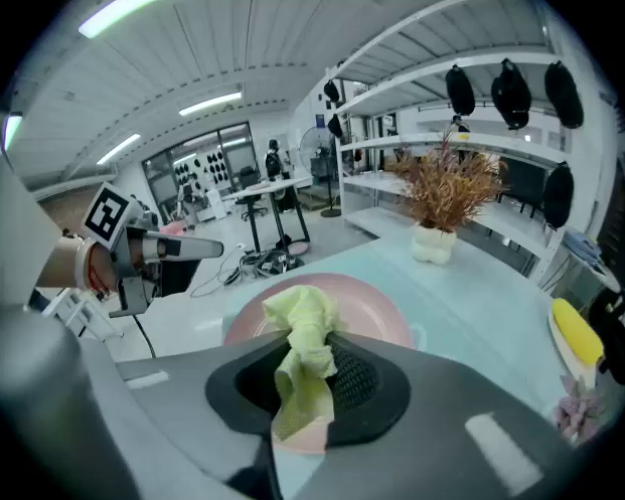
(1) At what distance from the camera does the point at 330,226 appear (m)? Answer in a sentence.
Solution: From the viewpoint of this photo, the point at 330,226 is 2.19 m away.
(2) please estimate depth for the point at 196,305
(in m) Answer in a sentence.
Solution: The point at 196,305 appears at a camera distance of 1.20 m.
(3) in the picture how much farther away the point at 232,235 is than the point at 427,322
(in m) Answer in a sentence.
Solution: In this image, the point at 232,235 is behind the point at 427,322 by roughly 2.33 m.
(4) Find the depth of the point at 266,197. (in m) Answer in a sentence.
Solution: The camera sees the point at 266,197 at a depth of 3.83 m.
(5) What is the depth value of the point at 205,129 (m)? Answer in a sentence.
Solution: The depth of the point at 205,129 is 2.97 m.
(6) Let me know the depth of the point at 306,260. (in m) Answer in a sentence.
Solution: The point at 306,260 has a depth from the camera of 1.56 m.
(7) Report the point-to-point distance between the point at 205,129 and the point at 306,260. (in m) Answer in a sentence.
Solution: From the point at 205,129 to the point at 306,260 it is 4.68 m.
